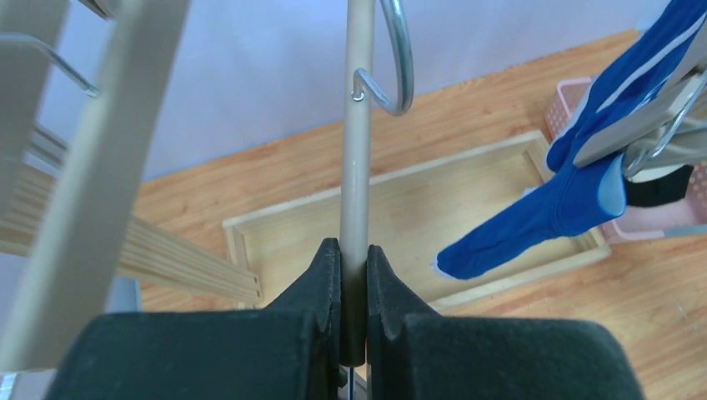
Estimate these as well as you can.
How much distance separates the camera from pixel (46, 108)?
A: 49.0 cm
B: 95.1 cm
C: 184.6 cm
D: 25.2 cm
A
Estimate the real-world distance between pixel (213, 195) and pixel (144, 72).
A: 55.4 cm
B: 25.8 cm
A
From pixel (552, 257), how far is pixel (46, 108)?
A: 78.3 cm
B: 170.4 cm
A
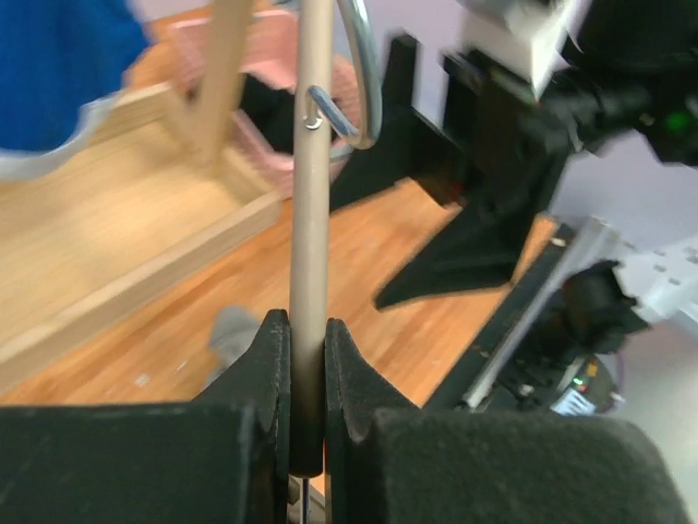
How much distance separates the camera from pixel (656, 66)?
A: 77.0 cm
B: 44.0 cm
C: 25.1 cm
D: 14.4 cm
C
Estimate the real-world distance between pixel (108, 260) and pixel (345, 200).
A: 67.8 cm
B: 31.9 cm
B
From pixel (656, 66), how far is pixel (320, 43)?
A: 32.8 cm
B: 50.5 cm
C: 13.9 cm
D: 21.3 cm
D
